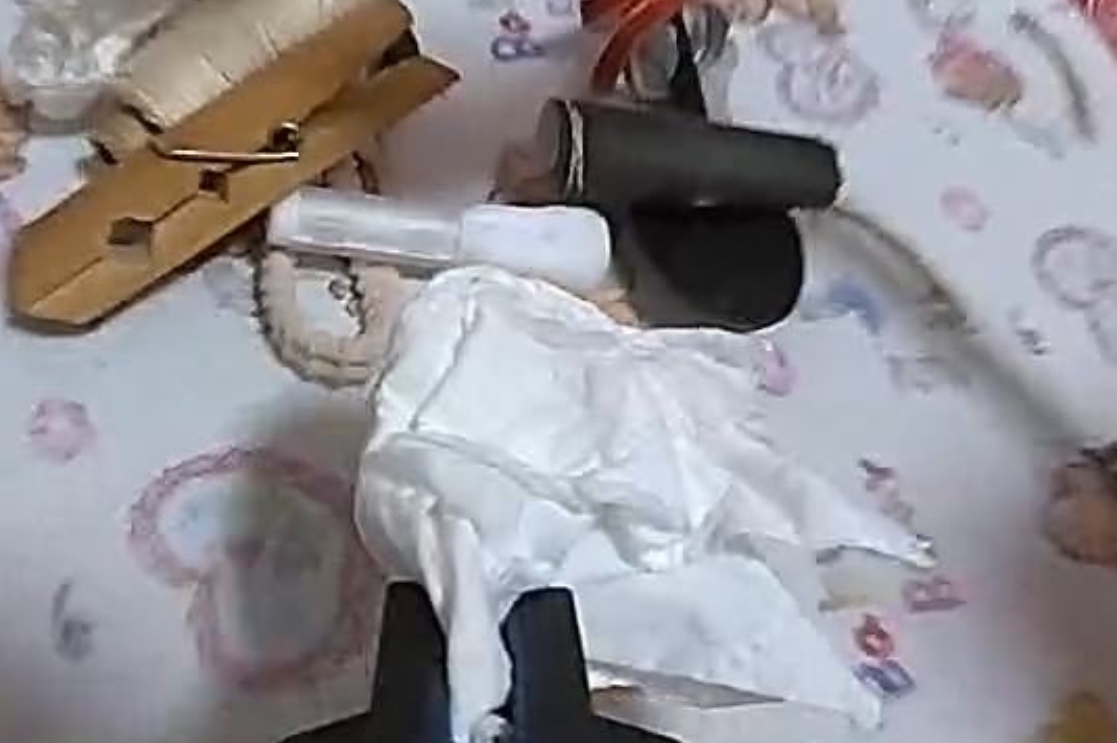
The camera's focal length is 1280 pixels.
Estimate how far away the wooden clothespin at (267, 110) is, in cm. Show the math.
Actual size ≈ 7.4 cm
Edges: (7, 283), (409, 16)
Size in pixels = √((409 − 7)² + (283 − 16)²) = 483 px
Depth = focal length × actual size ÷ size in pixels = 1280 × 7.4 ÷ 483 = 19.6 cm
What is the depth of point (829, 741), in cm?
16.4
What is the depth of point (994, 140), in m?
0.250
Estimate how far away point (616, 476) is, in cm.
12.4
